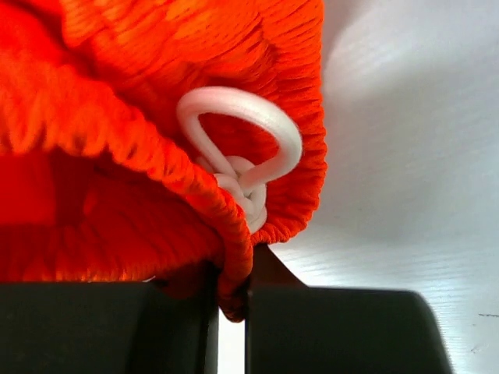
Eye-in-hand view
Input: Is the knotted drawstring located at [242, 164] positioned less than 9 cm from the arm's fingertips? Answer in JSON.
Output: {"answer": true}
